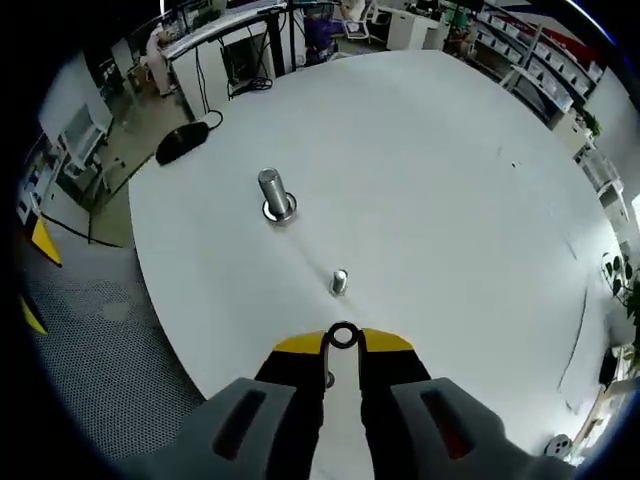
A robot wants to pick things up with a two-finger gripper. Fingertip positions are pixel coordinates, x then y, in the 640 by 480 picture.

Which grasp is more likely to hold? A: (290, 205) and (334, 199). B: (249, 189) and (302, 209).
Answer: B

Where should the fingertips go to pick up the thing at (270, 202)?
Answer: [[249, 217], [299, 175]]

